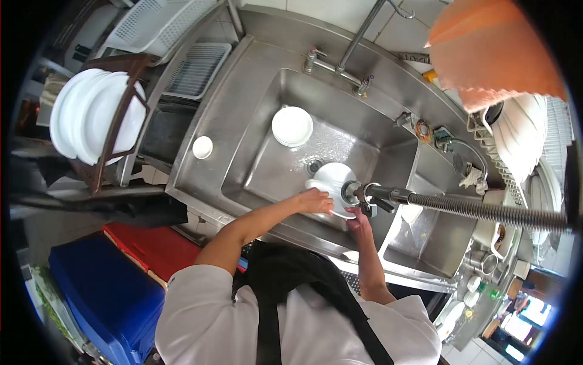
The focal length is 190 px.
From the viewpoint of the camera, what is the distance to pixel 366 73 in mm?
550

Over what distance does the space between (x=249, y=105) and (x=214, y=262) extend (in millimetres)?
521

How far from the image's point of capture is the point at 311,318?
21.1cm

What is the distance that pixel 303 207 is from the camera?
0.567 meters

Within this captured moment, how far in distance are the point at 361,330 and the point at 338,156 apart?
2.923ft

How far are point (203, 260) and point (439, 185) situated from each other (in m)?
1.347

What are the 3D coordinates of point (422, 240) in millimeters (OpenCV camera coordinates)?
(887, 361, 1038)

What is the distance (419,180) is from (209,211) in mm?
1208

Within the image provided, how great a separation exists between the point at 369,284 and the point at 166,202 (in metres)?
0.739

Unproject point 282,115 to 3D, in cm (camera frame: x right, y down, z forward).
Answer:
(-5.9, -34.4, 83.6)

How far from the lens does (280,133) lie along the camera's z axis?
2.763 feet

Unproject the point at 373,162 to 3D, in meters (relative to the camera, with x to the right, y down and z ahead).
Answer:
(0.433, -0.142, 0.969)

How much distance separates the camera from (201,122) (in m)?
0.561

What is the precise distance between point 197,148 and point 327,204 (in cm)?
46.9

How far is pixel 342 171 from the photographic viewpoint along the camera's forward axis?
0.910 m

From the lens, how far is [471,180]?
63.4 centimetres

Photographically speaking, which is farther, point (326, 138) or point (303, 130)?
point (326, 138)

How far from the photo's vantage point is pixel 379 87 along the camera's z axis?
57.8 centimetres

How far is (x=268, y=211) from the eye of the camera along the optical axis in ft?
1.602
